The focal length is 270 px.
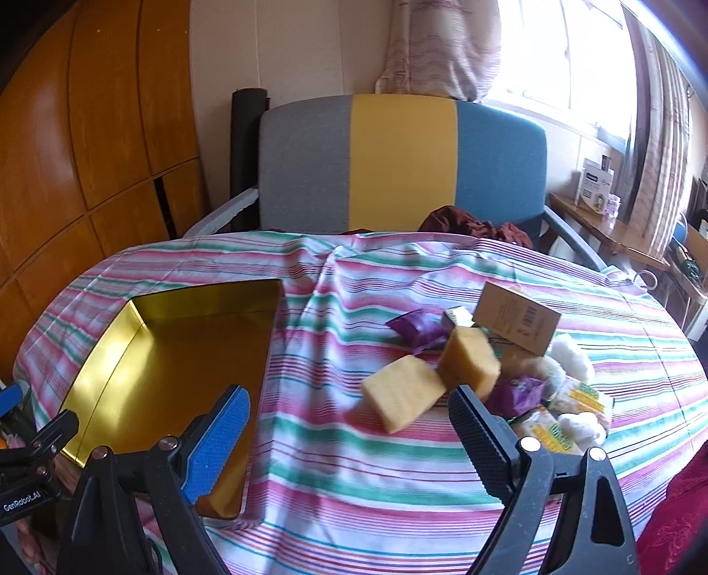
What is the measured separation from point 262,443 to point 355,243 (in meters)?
0.45

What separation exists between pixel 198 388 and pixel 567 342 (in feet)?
1.47

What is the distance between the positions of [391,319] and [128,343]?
396mm

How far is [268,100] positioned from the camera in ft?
3.01

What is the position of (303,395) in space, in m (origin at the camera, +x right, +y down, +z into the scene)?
(-0.045, 0.087, 0.263)

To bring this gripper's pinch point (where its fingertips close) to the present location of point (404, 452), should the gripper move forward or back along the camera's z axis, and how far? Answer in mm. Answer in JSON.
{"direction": "forward", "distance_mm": 81}

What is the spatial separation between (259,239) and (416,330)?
15.37 inches

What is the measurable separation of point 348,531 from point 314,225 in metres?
0.98

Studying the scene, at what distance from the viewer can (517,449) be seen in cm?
6.4

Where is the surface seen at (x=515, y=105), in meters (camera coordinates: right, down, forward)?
(0.755, -0.918, 0.792)

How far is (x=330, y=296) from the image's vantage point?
362 millimetres

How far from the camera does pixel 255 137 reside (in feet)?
3.11

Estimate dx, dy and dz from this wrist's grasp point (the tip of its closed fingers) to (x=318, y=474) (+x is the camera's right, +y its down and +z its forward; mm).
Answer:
(-26, 101, 66)

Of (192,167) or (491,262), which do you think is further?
(192,167)

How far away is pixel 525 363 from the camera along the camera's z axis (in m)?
0.23

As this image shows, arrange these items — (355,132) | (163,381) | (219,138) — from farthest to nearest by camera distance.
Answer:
(219,138), (355,132), (163,381)

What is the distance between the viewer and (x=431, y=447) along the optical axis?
213 mm

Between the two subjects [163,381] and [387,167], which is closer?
[163,381]

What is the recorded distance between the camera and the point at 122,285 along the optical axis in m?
0.47

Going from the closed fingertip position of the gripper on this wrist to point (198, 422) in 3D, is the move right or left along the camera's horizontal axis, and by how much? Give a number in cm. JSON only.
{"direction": "left", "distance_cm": 5.4}

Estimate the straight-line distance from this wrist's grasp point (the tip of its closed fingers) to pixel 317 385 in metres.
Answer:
0.15

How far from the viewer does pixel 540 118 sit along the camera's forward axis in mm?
782

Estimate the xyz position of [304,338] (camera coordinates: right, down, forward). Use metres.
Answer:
(-0.052, 0.035, 0.319)

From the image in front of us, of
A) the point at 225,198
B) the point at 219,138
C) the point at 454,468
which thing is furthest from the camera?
the point at 225,198

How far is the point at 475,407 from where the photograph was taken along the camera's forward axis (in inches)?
3.43

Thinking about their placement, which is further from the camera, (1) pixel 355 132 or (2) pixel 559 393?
(1) pixel 355 132

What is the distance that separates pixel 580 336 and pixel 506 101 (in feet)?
3.74
